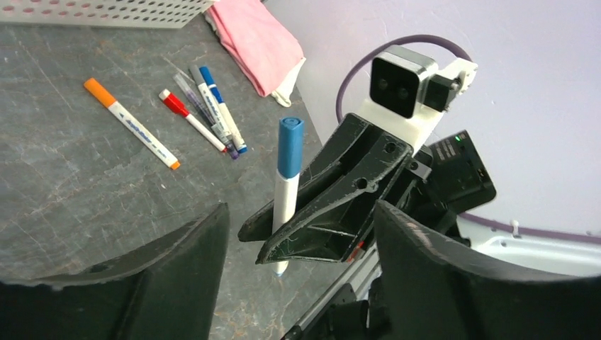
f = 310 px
Question: Judging by the photo, is the blue-capped pen at (x=224, y=112) left of the gripper fingertips or right of them? Return JSON.
Answer: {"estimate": "left"}

Question: Tell me, which is closer to the gripper's fingertips: the red-capped pen at (x=191, y=119) or the orange-capped pen at (x=130, y=124)? Return JSON.
Answer: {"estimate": "orange-capped pen"}

